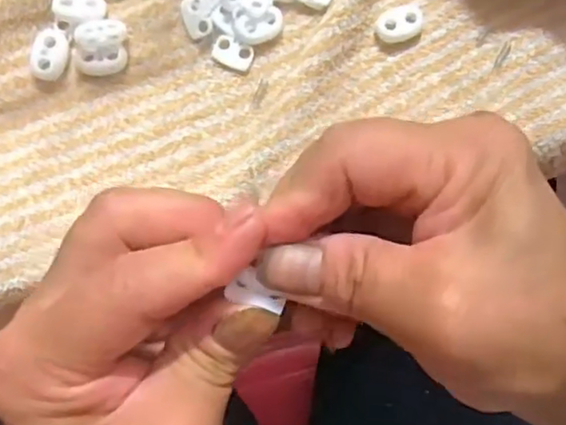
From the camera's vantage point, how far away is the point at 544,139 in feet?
0.958

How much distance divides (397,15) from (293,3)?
49 millimetres

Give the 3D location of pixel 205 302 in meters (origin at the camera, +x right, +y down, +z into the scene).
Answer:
(-0.022, 0.026, 0.184)

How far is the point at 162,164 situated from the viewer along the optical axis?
0.950 feet

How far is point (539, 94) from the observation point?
0.293 m

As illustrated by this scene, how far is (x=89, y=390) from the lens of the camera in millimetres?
171

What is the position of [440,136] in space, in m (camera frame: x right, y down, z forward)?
(0.041, -0.020, 0.165)

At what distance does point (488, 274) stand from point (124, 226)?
99 millimetres

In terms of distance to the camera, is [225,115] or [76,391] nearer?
[76,391]

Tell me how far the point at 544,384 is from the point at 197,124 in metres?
0.191

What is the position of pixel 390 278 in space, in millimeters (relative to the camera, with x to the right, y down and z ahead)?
(27, 17, 161)

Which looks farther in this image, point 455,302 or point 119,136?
point 119,136

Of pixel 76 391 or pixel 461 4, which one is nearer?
pixel 76 391

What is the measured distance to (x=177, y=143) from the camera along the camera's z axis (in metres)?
0.291

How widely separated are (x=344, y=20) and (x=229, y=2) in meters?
0.052

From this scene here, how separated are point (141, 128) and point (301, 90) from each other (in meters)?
0.074

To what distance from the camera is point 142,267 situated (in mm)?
168

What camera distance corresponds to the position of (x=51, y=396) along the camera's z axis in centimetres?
16.8

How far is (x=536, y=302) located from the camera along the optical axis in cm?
15.0

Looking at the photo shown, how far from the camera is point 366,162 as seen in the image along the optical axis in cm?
16.5

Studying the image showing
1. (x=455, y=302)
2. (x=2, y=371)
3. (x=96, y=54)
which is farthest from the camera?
(x=96, y=54)

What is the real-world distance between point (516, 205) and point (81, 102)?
0.682ft

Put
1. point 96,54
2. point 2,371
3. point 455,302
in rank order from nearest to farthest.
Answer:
point 455,302 → point 2,371 → point 96,54
